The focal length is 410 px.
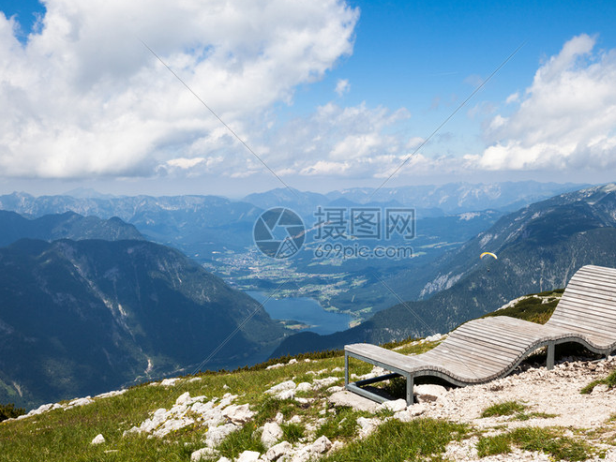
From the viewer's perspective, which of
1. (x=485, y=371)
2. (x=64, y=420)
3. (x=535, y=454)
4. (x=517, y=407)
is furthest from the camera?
(x=64, y=420)

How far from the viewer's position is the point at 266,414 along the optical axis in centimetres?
975

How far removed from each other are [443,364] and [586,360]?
4.76m

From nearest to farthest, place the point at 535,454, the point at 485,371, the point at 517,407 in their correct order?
1. the point at 535,454
2. the point at 517,407
3. the point at 485,371

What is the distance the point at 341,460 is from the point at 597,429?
4.29 metres

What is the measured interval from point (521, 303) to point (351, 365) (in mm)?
37295

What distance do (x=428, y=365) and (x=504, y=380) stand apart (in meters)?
2.69

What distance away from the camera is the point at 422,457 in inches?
253

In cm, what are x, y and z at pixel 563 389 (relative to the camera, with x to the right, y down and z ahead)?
(613, 381, 940)

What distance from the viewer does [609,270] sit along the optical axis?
1374 centimetres

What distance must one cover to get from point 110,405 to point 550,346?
15172mm

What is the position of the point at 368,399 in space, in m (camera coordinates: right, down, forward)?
(1.48, 4.11, 9.85)

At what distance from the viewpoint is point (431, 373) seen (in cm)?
956

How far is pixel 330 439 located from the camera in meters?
8.16

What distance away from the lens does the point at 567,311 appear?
45.0 ft

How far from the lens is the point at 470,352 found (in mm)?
11573

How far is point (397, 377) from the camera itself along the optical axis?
38.0 ft

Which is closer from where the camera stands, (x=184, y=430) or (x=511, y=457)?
(x=511, y=457)

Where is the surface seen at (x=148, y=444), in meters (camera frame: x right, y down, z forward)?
(-3.61, 4.90, 9.58)

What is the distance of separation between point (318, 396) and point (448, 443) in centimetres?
468

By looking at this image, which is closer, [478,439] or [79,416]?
[478,439]

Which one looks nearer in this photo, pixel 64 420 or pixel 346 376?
pixel 346 376

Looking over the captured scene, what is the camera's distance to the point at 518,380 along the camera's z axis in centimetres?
1034
